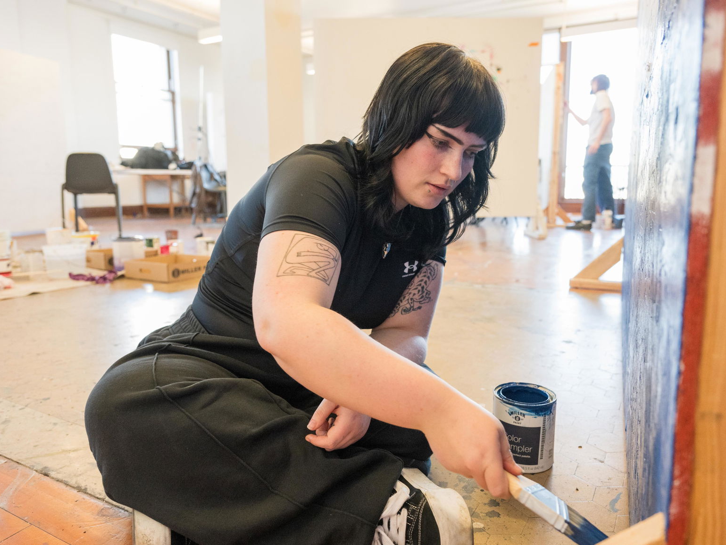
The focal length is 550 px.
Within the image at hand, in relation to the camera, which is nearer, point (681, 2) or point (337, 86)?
point (681, 2)

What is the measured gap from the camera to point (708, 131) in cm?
33

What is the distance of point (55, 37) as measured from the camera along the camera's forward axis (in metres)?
6.20

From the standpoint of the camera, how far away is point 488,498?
96 cm

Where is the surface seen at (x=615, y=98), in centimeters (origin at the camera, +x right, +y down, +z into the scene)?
(313, -216, 673)

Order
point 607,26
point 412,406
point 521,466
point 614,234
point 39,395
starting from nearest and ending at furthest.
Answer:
point 412,406, point 521,466, point 39,395, point 614,234, point 607,26

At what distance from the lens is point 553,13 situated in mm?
6688

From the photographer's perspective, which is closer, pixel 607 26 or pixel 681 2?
pixel 681 2

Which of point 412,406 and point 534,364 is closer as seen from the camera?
point 412,406

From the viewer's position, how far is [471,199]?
98cm

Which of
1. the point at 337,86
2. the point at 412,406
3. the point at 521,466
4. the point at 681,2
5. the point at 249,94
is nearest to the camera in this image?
the point at 681,2

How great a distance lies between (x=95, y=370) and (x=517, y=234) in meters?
4.23

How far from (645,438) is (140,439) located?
627 mm

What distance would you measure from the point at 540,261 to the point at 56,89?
4553 mm

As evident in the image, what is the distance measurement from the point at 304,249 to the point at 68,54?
705cm

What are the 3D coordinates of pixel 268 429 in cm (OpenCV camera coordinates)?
(-13, 22, 77)

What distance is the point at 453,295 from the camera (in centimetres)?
250

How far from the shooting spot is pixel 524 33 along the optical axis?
411cm

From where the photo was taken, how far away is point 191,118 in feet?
26.4

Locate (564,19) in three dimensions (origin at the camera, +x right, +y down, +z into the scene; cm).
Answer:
(249, -311, 669)

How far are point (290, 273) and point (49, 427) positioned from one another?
0.88 meters

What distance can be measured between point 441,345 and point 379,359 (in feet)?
3.98

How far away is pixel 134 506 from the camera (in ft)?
2.52
